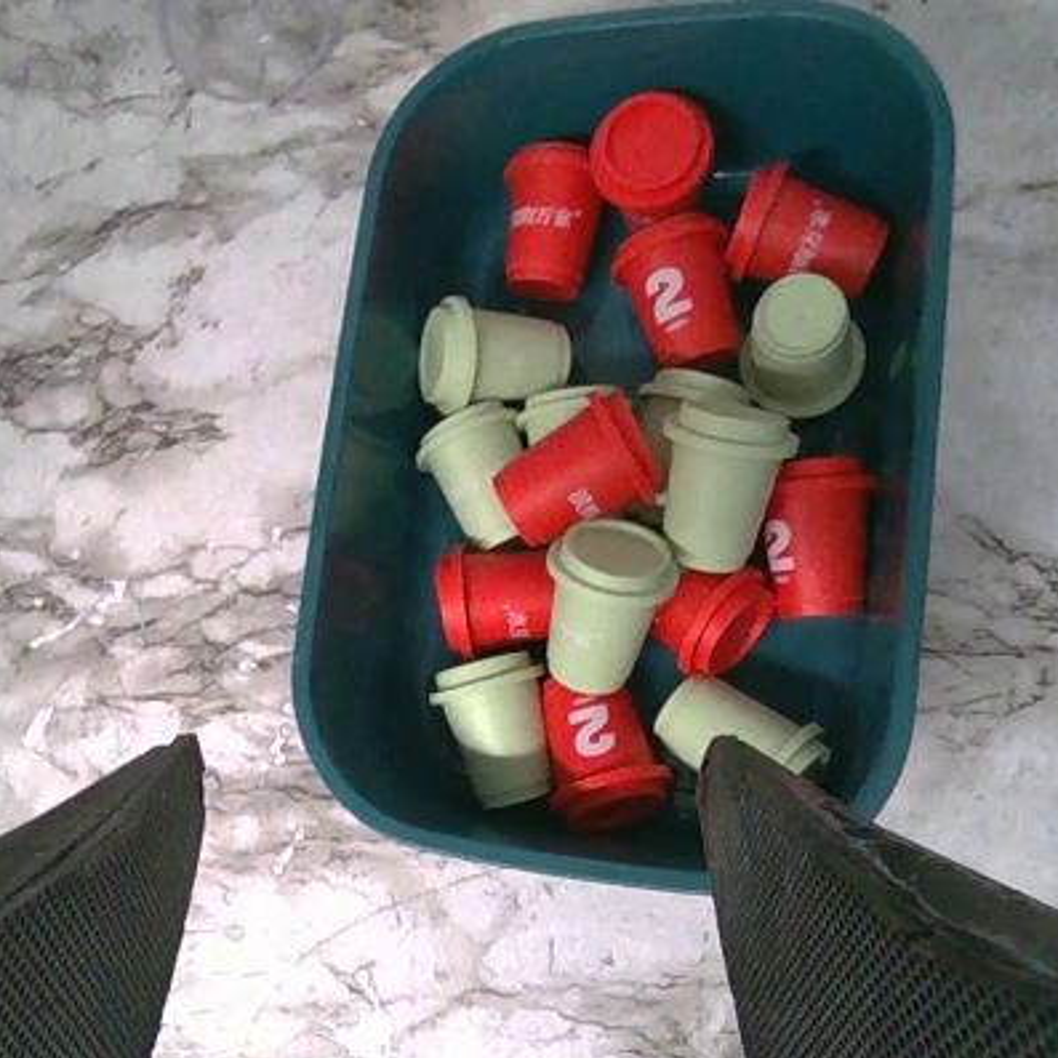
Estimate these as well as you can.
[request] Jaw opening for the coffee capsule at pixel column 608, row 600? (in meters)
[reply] Somewhere near 0.029 m.
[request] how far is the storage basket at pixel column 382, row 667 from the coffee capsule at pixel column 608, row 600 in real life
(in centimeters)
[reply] Somewhere around 8.6 cm.
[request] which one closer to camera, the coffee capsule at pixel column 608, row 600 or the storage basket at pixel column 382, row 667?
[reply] The coffee capsule is nearer.
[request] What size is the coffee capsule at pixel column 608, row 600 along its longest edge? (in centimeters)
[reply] It comes to about 4.8 cm.
